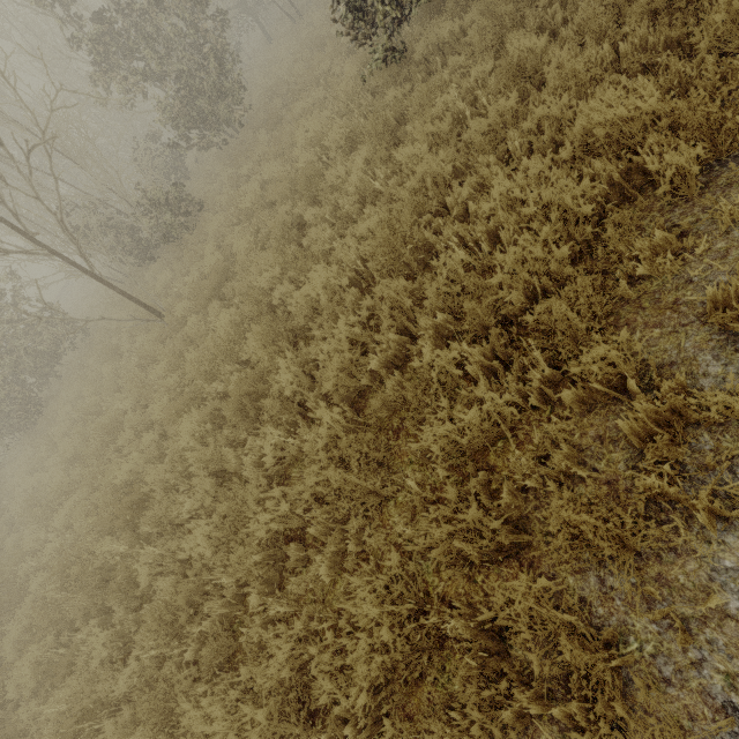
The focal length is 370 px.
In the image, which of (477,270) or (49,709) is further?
(49,709)

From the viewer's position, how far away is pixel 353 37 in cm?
682

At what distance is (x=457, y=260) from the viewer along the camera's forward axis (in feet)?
12.8

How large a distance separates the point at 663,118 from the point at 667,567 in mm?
3349

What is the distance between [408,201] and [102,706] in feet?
24.1

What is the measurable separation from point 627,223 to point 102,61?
15577mm

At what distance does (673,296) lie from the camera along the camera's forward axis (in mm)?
2715

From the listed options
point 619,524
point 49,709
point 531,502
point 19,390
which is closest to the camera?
point 619,524

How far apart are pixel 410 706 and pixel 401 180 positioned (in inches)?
246

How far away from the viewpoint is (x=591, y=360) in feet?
8.31

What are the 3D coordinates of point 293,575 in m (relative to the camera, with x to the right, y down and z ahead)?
(-0.80, 2.17, 3.90)

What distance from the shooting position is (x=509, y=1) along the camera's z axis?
5.53m

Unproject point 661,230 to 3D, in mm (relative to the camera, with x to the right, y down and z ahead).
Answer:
(2269, -1083, 2875)

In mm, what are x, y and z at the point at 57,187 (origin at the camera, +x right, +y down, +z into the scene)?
(-6234, -3630, 7375)

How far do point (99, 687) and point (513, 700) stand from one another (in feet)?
15.8

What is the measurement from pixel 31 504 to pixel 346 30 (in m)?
12.8

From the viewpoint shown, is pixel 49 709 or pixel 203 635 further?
pixel 49 709

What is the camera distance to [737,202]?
8.80ft

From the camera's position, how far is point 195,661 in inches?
166

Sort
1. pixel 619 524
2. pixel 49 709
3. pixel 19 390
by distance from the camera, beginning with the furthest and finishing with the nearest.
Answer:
pixel 19 390 → pixel 49 709 → pixel 619 524

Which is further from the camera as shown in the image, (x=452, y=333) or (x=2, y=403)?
(x=2, y=403)

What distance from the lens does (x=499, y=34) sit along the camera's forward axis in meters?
5.37
